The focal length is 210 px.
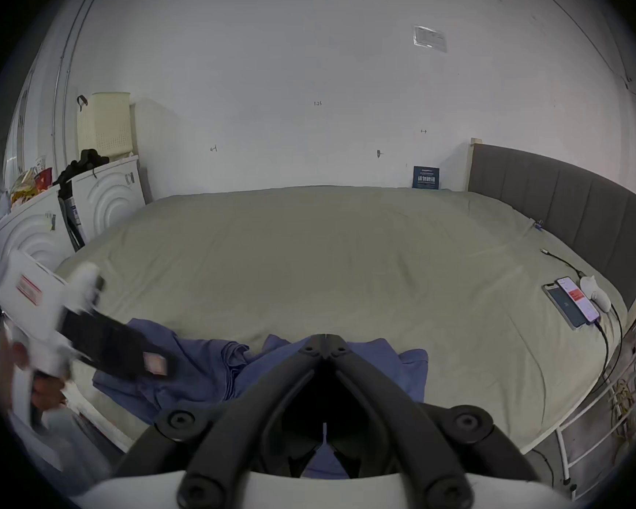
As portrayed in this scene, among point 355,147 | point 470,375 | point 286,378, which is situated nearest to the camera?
point 286,378

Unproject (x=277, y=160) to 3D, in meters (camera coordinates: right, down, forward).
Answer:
(-0.236, -0.531, 1.087)

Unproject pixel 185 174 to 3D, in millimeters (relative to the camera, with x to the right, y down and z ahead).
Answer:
(-881, -511, 1132)

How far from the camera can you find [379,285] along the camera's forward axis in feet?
1.18

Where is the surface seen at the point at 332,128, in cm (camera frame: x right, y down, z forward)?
(7.4, -68.0, 98.8)

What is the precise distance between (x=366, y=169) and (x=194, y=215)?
916 millimetres

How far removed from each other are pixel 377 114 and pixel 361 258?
37.02 inches

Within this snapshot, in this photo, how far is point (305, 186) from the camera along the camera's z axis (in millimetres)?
1081

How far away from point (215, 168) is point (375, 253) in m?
1.14

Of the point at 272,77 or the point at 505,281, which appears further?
the point at 272,77

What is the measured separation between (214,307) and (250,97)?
113.8 centimetres

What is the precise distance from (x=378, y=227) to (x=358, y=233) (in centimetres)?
7.1

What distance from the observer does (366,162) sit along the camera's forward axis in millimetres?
1071

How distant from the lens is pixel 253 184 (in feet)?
3.81

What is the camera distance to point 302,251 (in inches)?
18.45

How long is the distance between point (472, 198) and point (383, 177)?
0.51m

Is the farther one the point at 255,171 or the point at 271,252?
the point at 255,171

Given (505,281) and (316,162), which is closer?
(505,281)

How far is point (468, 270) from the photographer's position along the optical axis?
1.218ft

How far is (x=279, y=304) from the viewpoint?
33.0cm

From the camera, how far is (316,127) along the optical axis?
0.99 m

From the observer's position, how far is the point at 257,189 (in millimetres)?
1175

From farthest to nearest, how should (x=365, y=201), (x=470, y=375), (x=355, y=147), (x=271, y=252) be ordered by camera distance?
(x=355, y=147) → (x=365, y=201) → (x=271, y=252) → (x=470, y=375)
